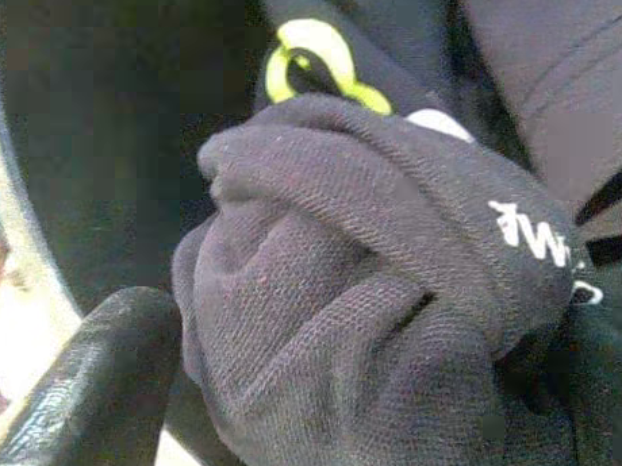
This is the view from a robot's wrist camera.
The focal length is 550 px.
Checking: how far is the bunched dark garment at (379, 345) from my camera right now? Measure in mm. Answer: 77
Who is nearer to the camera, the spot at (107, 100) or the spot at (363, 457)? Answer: spot at (363, 457)
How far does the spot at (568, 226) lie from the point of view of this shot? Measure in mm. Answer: 92
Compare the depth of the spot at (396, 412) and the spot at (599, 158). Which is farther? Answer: spot at (599, 158)
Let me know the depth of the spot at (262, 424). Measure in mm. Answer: 86
